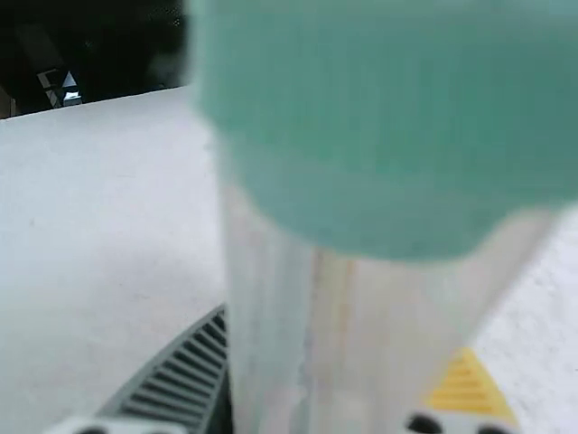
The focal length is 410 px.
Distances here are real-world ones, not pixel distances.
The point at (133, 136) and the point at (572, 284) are 362 mm apart.
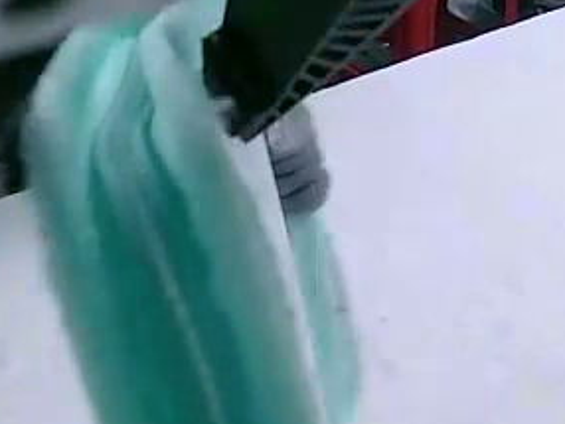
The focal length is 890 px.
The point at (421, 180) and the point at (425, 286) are 75 mm apart.
